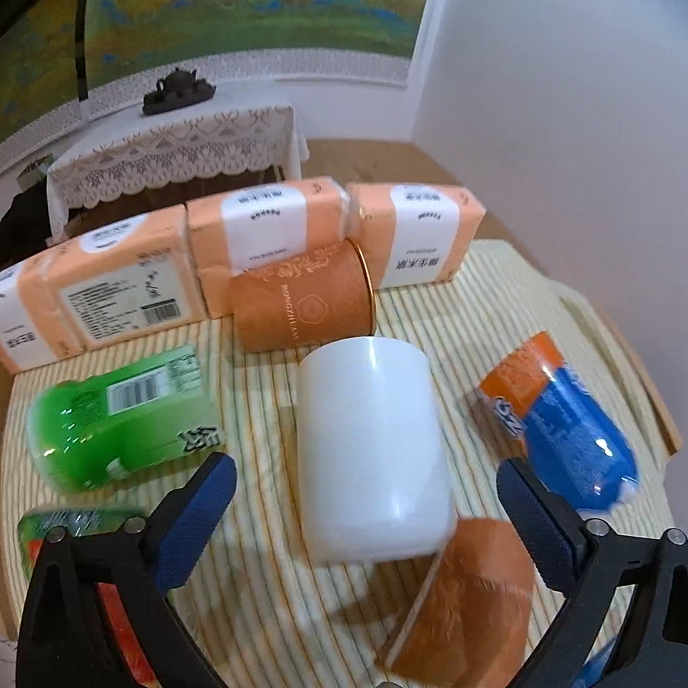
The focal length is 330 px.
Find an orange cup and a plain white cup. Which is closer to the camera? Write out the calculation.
Orange cup: pixel (313, 297), depth: about 19.2 cm
Plain white cup: pixel (372, 467), depth: about 12.5 cm
Comparison: 12.5 < 19.2
Answer: plain white cup
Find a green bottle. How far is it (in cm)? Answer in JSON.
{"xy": [93, 431], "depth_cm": 11.7}
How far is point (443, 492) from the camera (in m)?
0.130
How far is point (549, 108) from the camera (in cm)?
67.3
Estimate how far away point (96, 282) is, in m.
0.159
